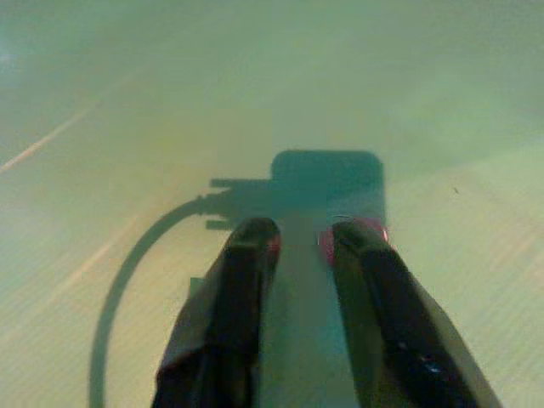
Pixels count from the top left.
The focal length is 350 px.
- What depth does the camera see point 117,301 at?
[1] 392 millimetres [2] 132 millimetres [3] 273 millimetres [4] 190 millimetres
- [2]
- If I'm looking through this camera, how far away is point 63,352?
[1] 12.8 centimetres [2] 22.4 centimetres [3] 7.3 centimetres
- [1]
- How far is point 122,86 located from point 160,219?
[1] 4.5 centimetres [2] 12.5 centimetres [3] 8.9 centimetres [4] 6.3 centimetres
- [3]
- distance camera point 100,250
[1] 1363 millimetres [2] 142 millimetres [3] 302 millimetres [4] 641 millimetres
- [2]
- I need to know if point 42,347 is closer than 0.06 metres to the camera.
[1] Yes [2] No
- [2]
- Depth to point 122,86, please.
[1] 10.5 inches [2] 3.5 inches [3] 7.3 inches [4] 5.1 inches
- [3]
